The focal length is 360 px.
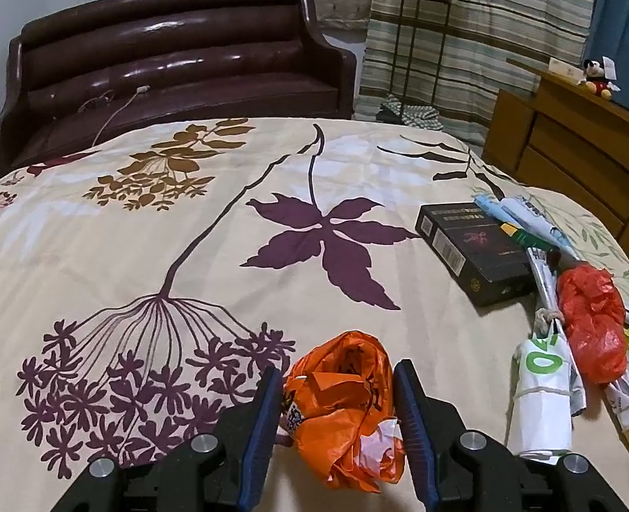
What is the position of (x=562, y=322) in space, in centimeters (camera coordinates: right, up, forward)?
(14.9, -3.7, 17.3)

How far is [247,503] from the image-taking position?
0.196 ft

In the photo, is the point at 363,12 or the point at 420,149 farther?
the point at 363,12

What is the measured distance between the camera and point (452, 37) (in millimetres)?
1787

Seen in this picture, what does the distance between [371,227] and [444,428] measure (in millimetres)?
198

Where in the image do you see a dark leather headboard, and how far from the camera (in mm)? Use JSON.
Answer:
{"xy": [171, 67], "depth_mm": 1652}

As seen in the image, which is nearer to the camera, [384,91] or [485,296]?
[485,296]

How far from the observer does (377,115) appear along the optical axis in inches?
79.50

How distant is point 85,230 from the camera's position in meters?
0.252

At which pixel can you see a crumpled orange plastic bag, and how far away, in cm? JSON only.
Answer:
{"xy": [347, 414], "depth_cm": 10.1}

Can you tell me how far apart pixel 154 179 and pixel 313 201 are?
161 millimetres

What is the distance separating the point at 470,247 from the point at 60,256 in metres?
0.301

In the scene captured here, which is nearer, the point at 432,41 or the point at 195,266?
the point at 195,266

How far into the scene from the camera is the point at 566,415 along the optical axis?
11.8cm

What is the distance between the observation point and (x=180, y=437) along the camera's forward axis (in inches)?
5.24

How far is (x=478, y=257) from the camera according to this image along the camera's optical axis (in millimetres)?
213

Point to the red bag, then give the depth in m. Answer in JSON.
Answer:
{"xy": [592, 321], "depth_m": 0.158}

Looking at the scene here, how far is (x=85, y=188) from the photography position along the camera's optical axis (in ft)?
1.014

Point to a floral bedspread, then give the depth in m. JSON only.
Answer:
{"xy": [131, 258], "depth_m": 0.226}

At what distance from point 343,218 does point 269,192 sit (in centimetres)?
7.2

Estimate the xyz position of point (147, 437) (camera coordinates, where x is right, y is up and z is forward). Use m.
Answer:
(-0.078, -0.080, 0.133)

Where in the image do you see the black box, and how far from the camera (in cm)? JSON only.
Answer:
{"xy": [482, 252], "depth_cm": 21.6}
